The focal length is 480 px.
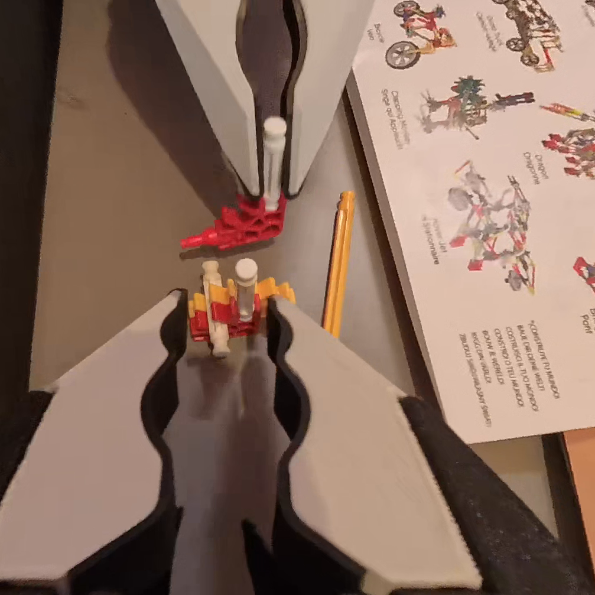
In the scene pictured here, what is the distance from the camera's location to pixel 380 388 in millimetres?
97

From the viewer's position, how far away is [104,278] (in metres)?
0.17

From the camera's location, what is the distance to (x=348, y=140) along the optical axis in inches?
8.30

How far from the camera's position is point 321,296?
181 millimetres

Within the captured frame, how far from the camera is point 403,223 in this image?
0.593ft

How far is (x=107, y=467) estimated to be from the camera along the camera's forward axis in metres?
0.07

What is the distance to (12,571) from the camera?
5.4 centimetres

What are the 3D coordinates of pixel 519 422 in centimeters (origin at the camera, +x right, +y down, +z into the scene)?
(6.7, 4.0, 15.5)

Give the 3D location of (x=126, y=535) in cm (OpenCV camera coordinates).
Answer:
(-2.4, 3.4, 6.1)

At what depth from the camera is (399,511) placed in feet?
0.23

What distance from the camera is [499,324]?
16.8 cm
